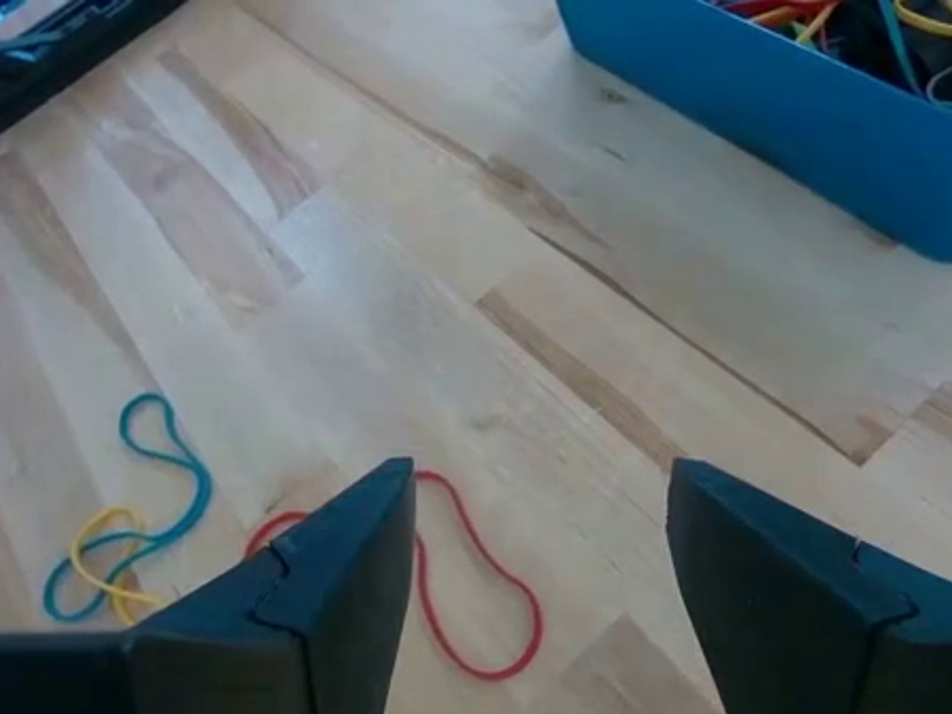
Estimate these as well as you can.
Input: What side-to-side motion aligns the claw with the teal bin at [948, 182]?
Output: right 5.4 inches
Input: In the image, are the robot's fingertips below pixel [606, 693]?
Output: no
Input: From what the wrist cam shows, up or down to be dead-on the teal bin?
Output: up
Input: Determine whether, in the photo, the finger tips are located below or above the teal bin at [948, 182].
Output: below
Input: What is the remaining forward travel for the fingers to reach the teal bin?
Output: 5.1 inches
